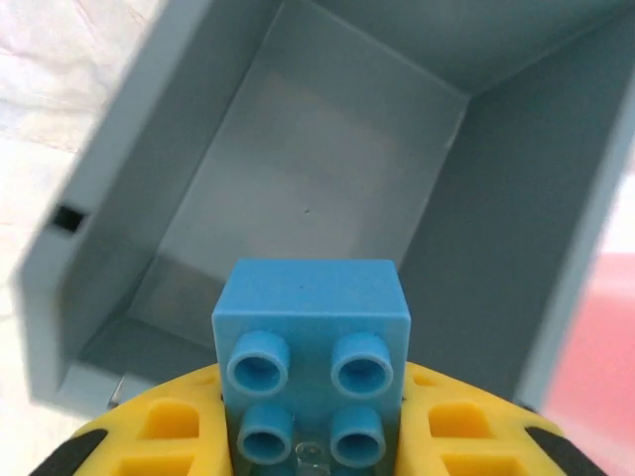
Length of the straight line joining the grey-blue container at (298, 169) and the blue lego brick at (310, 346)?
Just about 6.5 inches.
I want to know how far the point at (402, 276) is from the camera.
Maybe 8.6 inches.
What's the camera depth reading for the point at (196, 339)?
Roughly 8.0 inches from the viewpoint.
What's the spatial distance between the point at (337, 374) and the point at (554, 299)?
I'd say 3.7 inches.
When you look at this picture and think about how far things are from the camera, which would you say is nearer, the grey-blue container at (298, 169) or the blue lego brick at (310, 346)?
It's the blue lego brick.
